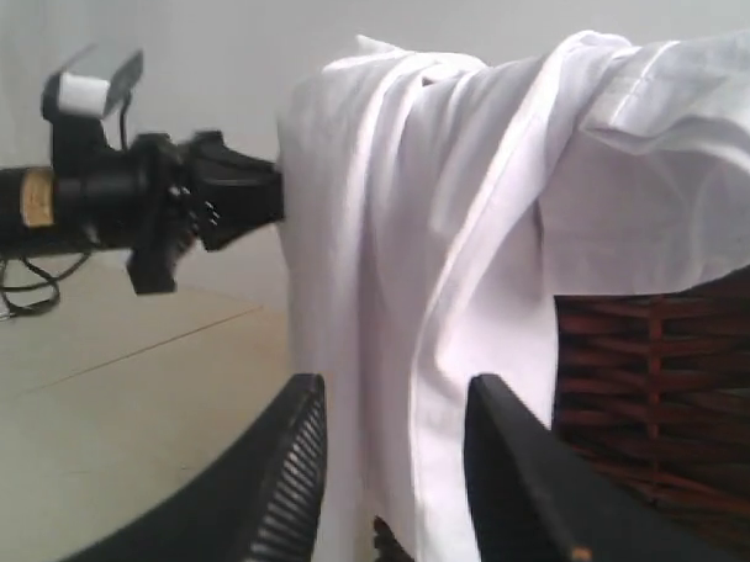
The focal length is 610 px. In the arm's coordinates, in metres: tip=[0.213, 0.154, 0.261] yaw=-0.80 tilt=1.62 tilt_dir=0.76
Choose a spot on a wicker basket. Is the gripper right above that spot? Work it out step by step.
Wicker basket: pixel (665, 385)
Where the gripper would land: below the picture
Error right in the picture ≈ 0.098 m
Error up in the picture ≈ 0.098 m
Picture right, in the arm's axes = (cos(yaw), sin(yaw)) = (cos(-0.80), sin(-0.80)) = (0.697, -0.717)
Picture up, in the arm's axes = (-sin(yaw), cos(yaw)) = (0.717, 0.697)
Move = error right · picture right + error up · picture up = 0.098 · (0.697, -0.717) + 0.098 · (0.717, 0.697) = (0.139, -0.002) m
Target = tip + move = (0.213, 0.154) + (0.139, -0.002) = (0.352, 0.152) m
Length of the move = √(0.139² + (-0.002)²) = 0.139 m
Lined up (within 0.02 m)? 0.139 ≥ 0.02, so no
